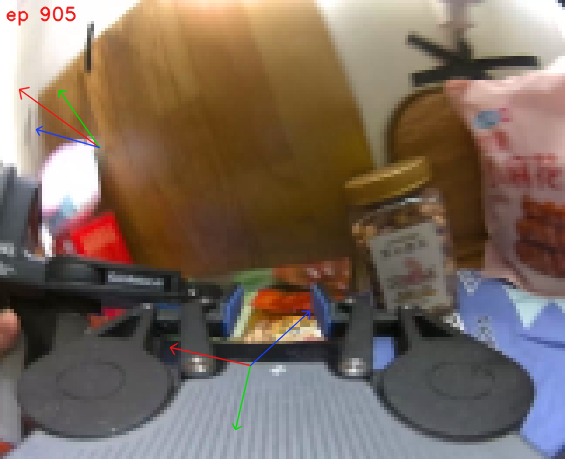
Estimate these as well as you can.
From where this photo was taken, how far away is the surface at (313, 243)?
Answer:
345 millimeters
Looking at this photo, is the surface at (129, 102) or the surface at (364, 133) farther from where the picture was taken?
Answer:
The surface at (129, 102)
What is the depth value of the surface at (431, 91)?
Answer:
237 millimeters
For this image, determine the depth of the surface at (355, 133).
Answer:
272 millimeters
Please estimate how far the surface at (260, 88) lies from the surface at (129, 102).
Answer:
223 millimeters
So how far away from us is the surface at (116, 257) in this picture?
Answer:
383 millimeters
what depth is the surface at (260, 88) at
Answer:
277 millimeters
